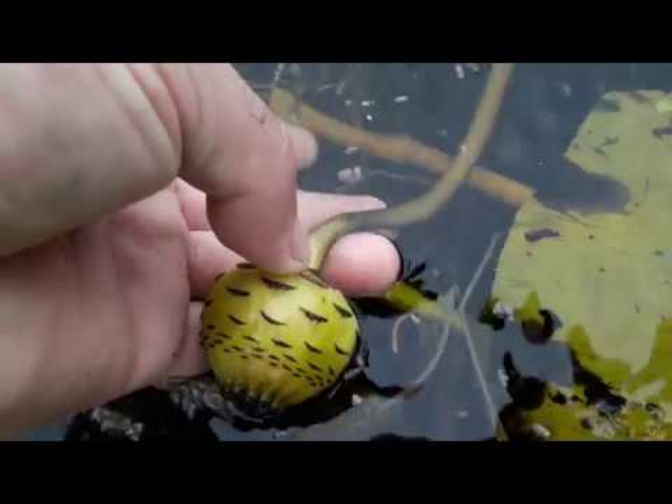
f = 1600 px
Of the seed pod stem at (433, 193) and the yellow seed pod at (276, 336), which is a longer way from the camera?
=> the seed pod stem
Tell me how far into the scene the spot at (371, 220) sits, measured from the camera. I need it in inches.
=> 16.8in
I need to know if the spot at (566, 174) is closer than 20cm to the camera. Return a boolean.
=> false
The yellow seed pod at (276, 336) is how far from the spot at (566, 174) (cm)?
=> 11.0cm
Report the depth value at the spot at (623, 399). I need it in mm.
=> 405mm
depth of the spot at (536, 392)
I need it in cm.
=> 41.0cm
